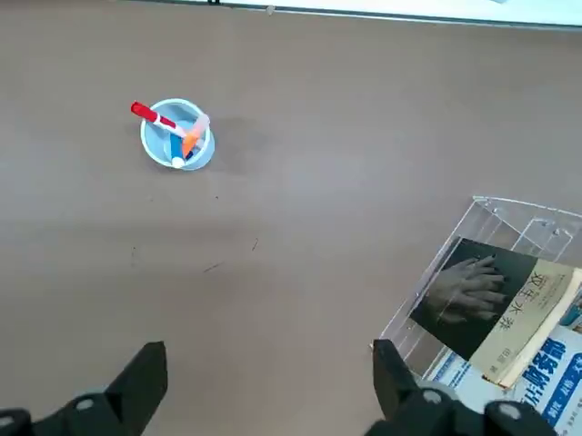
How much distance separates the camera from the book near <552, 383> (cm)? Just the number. 39.1
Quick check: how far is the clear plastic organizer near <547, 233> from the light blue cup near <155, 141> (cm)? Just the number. 57.7
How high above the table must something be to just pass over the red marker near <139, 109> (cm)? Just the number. 12.6
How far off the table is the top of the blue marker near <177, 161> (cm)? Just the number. 11.9
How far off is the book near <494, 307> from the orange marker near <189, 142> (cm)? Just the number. 46.7
